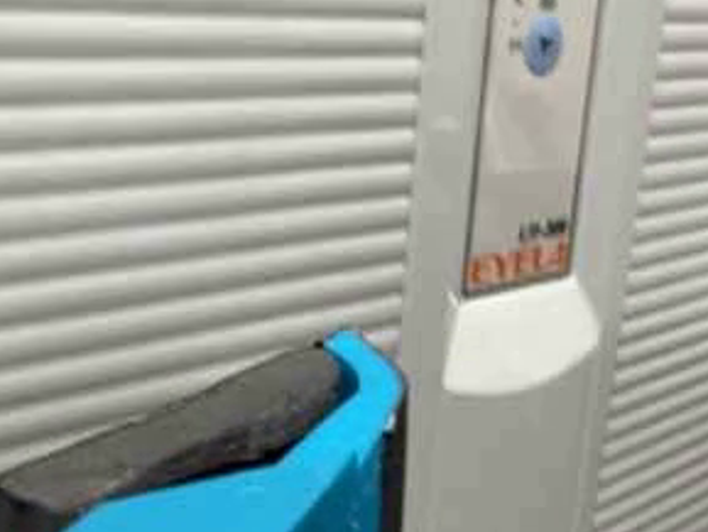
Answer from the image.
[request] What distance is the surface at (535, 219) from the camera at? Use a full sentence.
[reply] The z-distance from the camera to the surface at (535, 219) is 26.6 cm.
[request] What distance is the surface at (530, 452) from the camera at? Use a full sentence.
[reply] The z-distance from the camera to the surface at (530, 452) is 28.5 cm.
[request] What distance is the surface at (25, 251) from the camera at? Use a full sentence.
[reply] The z-distance from the camera to the surface at (25, 251) is 17.8 cm.
